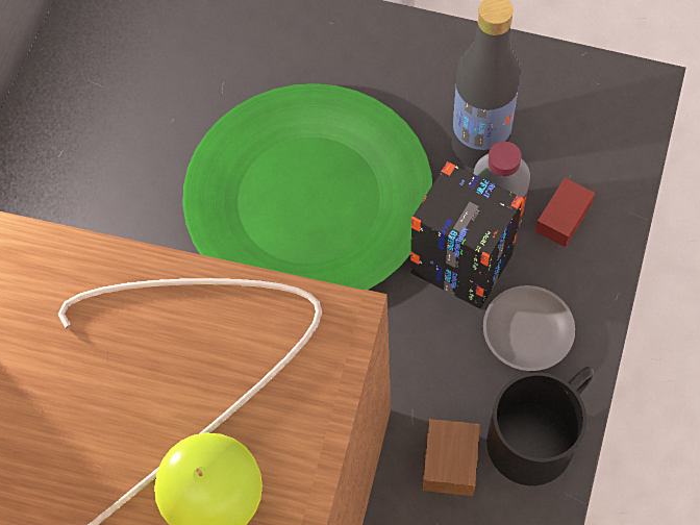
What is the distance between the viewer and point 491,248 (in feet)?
3.35

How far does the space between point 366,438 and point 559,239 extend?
34.9 cm

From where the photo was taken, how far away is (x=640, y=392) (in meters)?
2.01

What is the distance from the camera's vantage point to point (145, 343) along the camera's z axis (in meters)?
0.83

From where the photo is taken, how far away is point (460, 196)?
1045 millimetres

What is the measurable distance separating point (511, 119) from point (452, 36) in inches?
6.88

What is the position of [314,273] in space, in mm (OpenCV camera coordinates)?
(-36, 11, 1146)

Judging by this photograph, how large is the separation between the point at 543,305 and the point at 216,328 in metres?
0.41

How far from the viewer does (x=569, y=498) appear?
1.05 m

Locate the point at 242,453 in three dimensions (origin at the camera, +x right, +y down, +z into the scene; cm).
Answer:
(-7.0, 12.3, 73.8)

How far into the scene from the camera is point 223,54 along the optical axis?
1.27 meters

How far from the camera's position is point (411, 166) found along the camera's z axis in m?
1.18

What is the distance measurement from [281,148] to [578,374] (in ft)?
1.32

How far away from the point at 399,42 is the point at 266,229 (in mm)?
270

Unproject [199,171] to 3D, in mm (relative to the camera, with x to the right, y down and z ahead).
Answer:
(-156, -95, 1187)

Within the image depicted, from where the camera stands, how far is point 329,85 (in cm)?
122.0

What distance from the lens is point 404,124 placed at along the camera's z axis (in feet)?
3.92

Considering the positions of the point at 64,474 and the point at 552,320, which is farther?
the point at 552,320

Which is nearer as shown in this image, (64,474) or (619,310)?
(64,474)

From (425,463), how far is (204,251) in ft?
1.01
